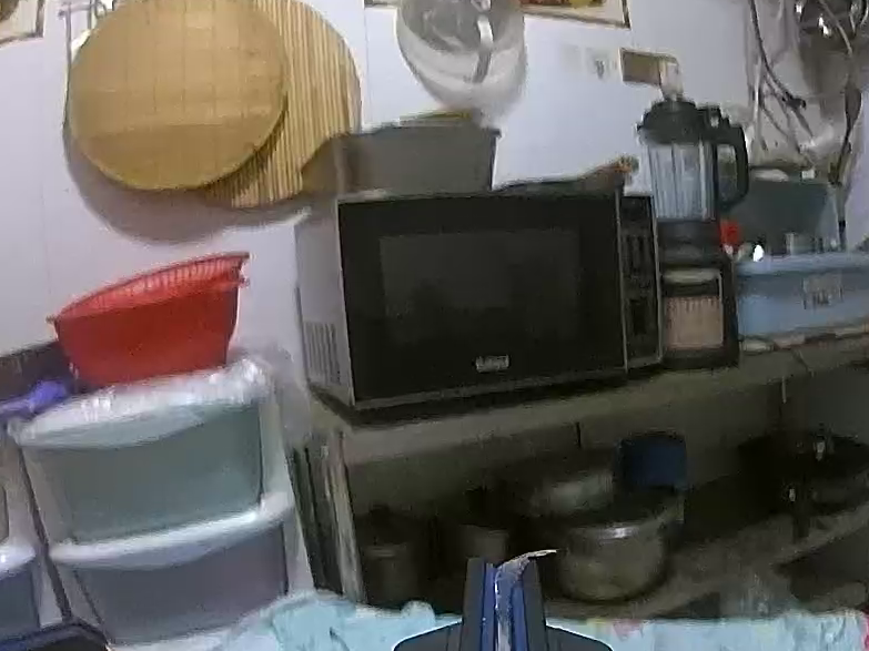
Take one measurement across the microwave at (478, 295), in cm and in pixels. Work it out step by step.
True size ≈ 25.9 cm
Edges: (472, 195), (485, 395)
Size in pixels = sqrt((485 - 472)^2 + (395 - 195)^2) = 200 px
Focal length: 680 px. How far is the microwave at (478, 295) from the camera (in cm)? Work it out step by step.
Depth = focal length * true size / size in pixels = 680 * 25.9 / 200 = 88.1 cm
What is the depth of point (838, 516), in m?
1.28
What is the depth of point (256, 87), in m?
0.99
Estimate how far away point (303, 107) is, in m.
1.04
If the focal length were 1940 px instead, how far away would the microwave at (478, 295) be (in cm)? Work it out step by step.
Depth = focal length * true size / size in pixels = 1940 * 25.9 / 200 = 251.2 cm
